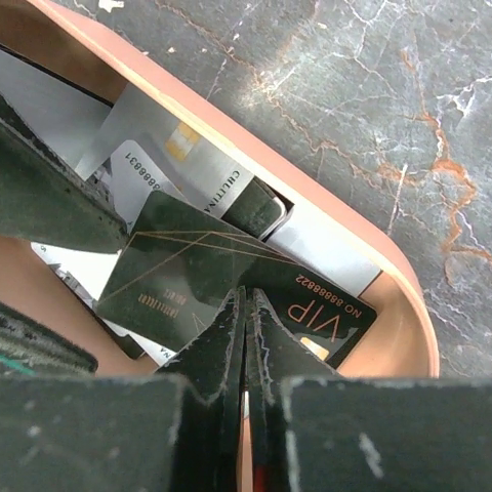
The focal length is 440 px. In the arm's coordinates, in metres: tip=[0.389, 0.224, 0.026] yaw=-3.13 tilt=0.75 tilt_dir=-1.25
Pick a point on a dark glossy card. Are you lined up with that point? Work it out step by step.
Dark glossy card: pixel (188, 258)
Where the gripper would land if lowered straight down: (259, 284)
Error right in the image ≈ -0.019 m
Error up in the image ≈ 0.013 m
Image right, in the arm's axes = (cos(yaw), sin(yaw)) = (cos(-3.13), sin(-3.13)) = (-1.000, -0.012)
Image up, in the arm's axes = (-sin(yaw), cos(yaw)) = (0.012, -1.000)
Move = error right × image right + error up × image up = -0.019 × (-1.000, -0.012) + 0.013 × (0.012, -1.000) = (0.019, -0.013) m
Goal = tip + move = (0.389, 0.224) + (0.019, -0.013) = (0.408, 0.211) m
Distance to move = √(0.019² + (-0.013)²) = 0.023 m
Lined up (within 0.02 m)? 0.023 ≥ 0.02, so no
